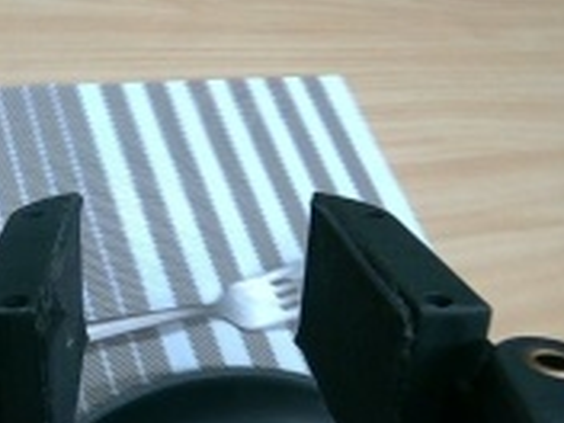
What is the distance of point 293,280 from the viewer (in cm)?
30.7

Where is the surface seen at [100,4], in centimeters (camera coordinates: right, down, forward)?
(-9.3, -10.6, 35.6)

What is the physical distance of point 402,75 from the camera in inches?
16.64

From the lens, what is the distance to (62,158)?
11.57 inches

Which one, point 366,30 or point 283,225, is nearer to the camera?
point 283,225

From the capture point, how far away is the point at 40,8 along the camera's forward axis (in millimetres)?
338

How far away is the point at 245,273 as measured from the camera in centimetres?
30.1

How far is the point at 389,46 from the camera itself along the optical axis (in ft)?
1.418

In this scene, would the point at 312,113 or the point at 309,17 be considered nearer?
the point at 312,113

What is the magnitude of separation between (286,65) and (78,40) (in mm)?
112

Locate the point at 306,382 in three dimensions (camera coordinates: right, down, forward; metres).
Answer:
(0.008, 0.062, 0.254)

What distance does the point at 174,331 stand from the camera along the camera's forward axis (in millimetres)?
271

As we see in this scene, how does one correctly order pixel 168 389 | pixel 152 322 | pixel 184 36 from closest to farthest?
pixel 168 389 < pixel 152 322 < pixel 184 36

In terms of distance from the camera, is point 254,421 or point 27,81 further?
point 27,81

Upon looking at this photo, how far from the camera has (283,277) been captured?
0.306 m

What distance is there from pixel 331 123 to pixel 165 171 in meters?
0.102

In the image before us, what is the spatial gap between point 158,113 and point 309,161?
0.078m

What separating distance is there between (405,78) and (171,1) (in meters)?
0.139

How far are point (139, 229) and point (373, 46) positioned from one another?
202 mm

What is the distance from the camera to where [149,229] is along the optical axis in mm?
293

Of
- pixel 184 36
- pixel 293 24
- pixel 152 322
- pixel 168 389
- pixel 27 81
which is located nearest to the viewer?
pixel 168 389

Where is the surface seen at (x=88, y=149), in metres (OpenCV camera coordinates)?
(-0.086, -0.028, 0.302)

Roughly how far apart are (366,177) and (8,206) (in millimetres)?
179
